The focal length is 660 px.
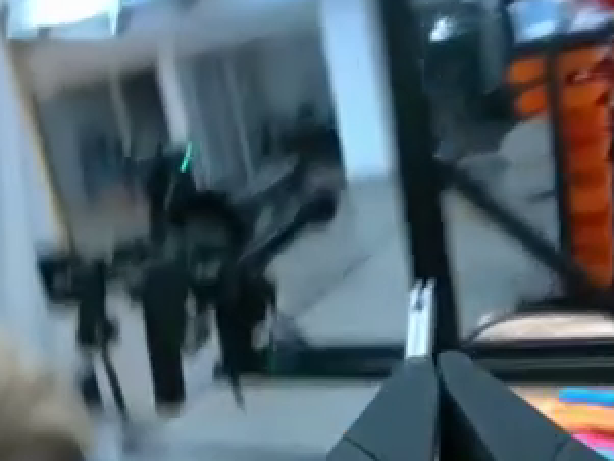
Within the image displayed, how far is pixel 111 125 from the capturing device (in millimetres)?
3973

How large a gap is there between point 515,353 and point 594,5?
179.0 centimetres

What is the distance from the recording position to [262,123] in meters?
4.286

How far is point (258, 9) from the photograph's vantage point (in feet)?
13.725

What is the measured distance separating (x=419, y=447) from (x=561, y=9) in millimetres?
2369

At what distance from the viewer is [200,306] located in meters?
0.619

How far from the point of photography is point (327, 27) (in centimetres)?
429.2

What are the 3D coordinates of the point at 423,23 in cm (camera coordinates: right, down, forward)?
(9.9, -17.4, 56.0)

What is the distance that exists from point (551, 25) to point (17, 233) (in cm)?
191.1

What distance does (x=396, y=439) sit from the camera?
7.2 cm

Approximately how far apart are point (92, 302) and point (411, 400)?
0.551 meters

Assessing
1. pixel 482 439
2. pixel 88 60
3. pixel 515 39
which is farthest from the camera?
pixel 88 60

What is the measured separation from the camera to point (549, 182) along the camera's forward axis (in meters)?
2.315

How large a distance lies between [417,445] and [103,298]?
22.08 inches

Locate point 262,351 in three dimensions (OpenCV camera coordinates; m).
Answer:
(-0.048, 0.134, 0.732)

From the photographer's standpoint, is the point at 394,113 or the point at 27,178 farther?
the point at 27,178

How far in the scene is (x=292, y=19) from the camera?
4.232 metres

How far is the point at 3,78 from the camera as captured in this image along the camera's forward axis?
92.47 inches

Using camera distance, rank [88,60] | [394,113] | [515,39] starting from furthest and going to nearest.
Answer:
[88,60]
[515,39]
[394,113]

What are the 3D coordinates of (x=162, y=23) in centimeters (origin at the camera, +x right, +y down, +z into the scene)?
(-84.8, -122.2, 407.9)

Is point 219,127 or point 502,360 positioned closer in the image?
point 502,360

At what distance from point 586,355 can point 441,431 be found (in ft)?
1.942

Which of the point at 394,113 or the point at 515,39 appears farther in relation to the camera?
the point at 515,39
